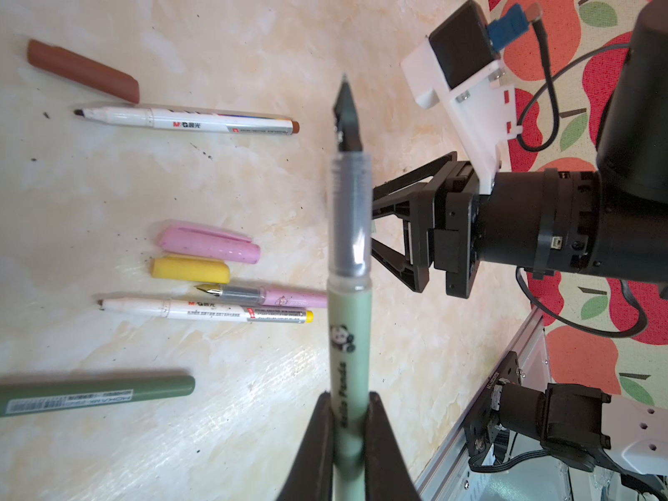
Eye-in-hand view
estimated depth of the dark green pen at (83, 396) ... 0.140 meters
estimated 3D distance, the surface at (573, 482) to the dark green pen at (83, 396) ... 1.068 meters
the surface at (494, 397) observed depth ... 0.426 meters
depth at the surface at (331, 446) ... 0.072 meters
